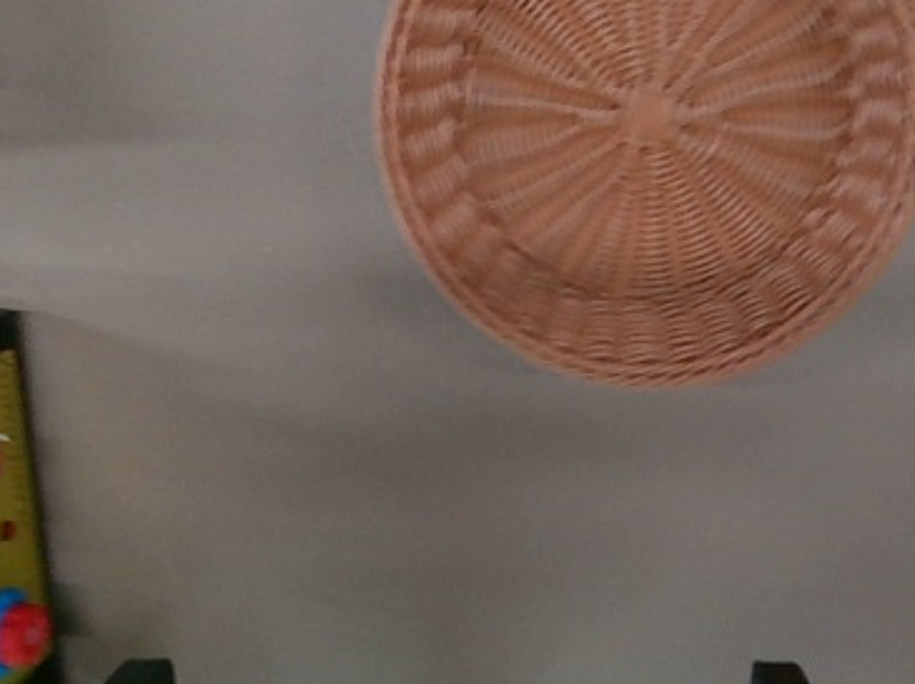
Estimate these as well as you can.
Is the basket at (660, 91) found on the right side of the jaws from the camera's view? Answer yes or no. Yes
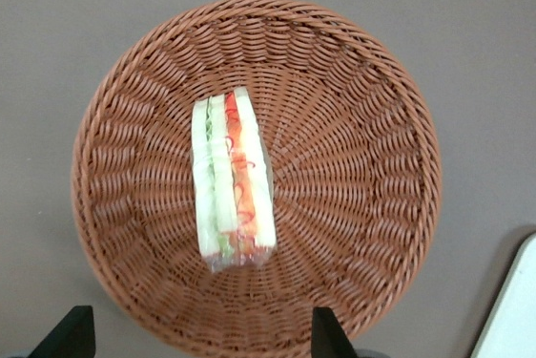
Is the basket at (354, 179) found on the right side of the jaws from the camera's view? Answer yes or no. Yes
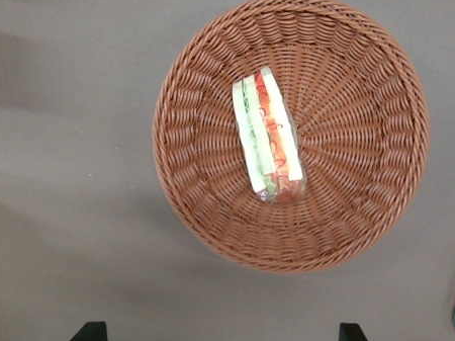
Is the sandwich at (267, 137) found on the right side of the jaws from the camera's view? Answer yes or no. Yes
